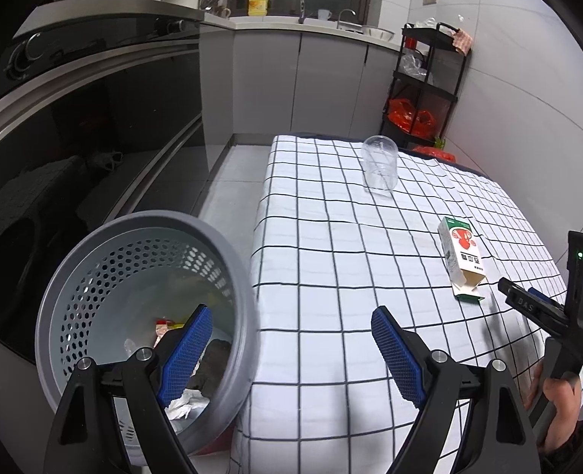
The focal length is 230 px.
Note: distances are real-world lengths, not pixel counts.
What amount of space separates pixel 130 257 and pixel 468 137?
117.2cm

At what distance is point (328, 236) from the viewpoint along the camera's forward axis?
0.894ft

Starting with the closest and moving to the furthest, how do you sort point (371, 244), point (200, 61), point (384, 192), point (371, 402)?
1. point (371, 402)
2. point (371, 244)
3. point (384, 192)
4. point (200, 61)

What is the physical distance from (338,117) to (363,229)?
3.859ft

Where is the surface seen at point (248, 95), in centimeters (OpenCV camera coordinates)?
(-24.1, -80.6, 112.8)

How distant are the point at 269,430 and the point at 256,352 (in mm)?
65

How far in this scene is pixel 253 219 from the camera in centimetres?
91.7

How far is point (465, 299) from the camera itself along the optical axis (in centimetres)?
22.0

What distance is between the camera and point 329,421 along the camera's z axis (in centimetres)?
13.5

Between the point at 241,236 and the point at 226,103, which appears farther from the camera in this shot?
the point at 226,103

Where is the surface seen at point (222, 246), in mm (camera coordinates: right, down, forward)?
(-64, 9, 210)

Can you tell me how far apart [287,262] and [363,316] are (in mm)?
95

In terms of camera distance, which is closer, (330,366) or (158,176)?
(330,366)

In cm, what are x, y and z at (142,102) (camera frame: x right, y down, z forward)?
(-32.9, -30.2, 37.4)

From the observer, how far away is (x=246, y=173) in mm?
1144

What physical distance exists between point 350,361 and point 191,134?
0.806m

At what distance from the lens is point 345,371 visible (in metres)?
0.166

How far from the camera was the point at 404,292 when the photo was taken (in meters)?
0.226

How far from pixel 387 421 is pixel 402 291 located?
137mm

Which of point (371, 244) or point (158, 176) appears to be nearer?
point (371, 244)

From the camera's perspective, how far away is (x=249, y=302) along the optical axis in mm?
177

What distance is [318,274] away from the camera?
0.766 ft

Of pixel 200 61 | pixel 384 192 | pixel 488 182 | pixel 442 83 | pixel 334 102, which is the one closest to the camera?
pixel 384 192
